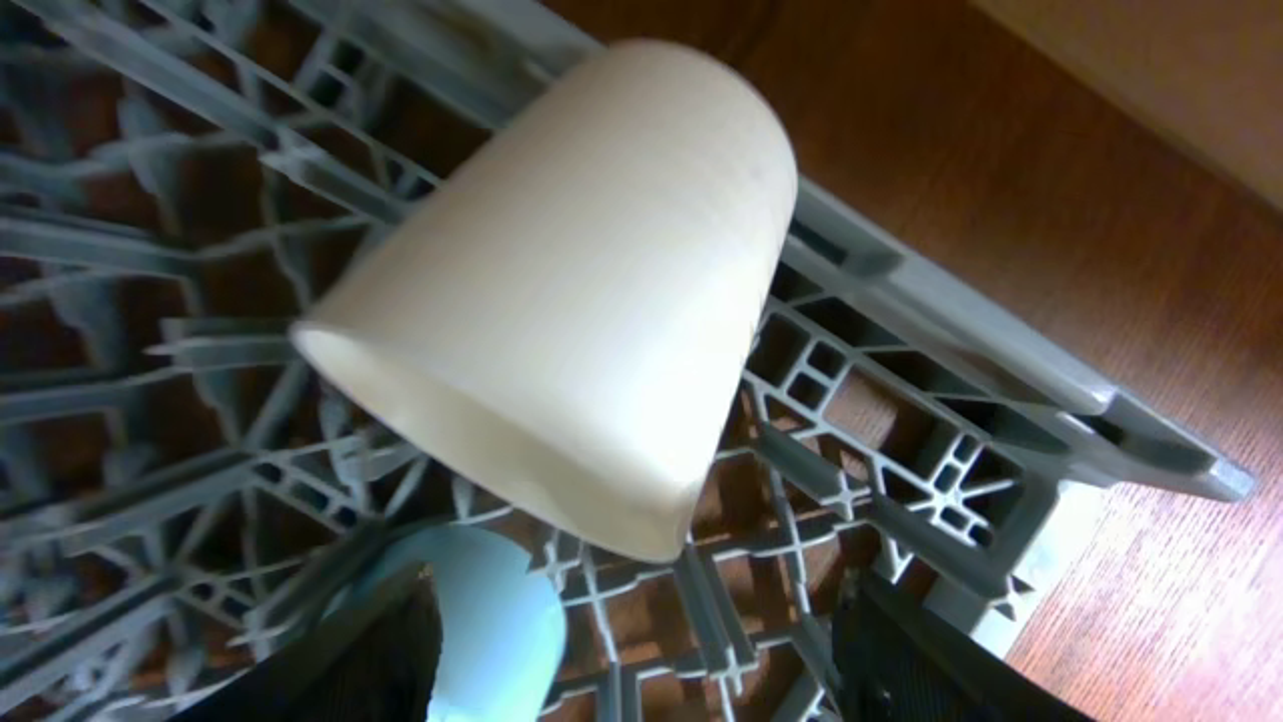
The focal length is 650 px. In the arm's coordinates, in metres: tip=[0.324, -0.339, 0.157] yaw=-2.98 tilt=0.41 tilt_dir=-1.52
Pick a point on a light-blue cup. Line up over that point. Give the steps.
Light-blue cup: at (482, 632)
Spot straight below the gripper: (618, 442)
Offset right in the image ≈ -0.040 m
Offset up in the image ≈ -0.046 m
Image right, in the arm's axes = (cos(yaw), sin(yaw)) = (cos(-2.98), sin(-2.98)) = (-0.987, -0.161)
Image up, in the arm's axes = (-sin(yaw), cos(yaw)) = (0.161, -0.987)
Move = offset right × image right + offset up × image up = -0.040 × (-0.987, -0.161) + (-0.046) × (0.161, -0.987) = (0.032, 0.052) m
Goal = tip + move = (0.324, -0.339) + (0.032, 0.052) = (0.356, -0.287) m
Distance to move = √(0.032² + 0.052²) = 0.061 m
Lined up already (within 0.02 m)? 0.061 ≥ 0.02, so no
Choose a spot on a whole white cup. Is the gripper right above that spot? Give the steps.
Whole white cup: at (572, 281)
Spot straight below the gripper: (618, 442)
Offset right in the image ≈ -0.009 m
Offset up in the image ≈ 0.046 m
Image right, in the arm's axes = (cos(yaw), sin(yaw)) = (cos(-2.98), sin(-2.98)) = (-0.987, -0.161)
Image up, in the arm's axes = (-sin(yaw), cos(yaw)) = (0.161, -0.987)
Move = offset right × image right + offset up × image up = -0.009 × (-0.987, -0.161) + 0.046 × (0.161, -0.987) = (0.016, -0.044) m
Goal = tip + move = (0.324, -0.339) + (0.016, -0.044) = (0.340, -0.383) m
Distance to move = √(0.016² + (-0.044)²) = 0.047 m
Lined up (within 0.02 m)? 0.047 ≥ 0.02, so no
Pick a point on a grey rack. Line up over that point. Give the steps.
Grey rack: at (1003, 382)
Spot straight below the gripper: (618, 442)
Offset right in the image ≈ 0.106 m
Offset up in the image ≈ 0.027 m
Image right, in the arm's axes = (cos(yaw), sin(yaw)) = (cos(-2.98), sin(-2.98)) = (-0.987, -0.161)
Image up, in the arm's axes = (-sin(yaw), cos(yaw)) = (0.161, -0.987)
Move = offset right × image right + offset up × image up = 0.106 × (-0.987, -0.161) + 0.027 × (0.161, -0.987) = (-0.100, -0.044) m
Goal = tip + move = (0.324, -0.339) + (-0.100, -0.044) = (0.224, -0.383) m
Distance to move = √((-0.100)² + (-0.044)²) = 0.109 m
Lined up already (within 0.02 m)? 0.109 ≥ 0.02, so no
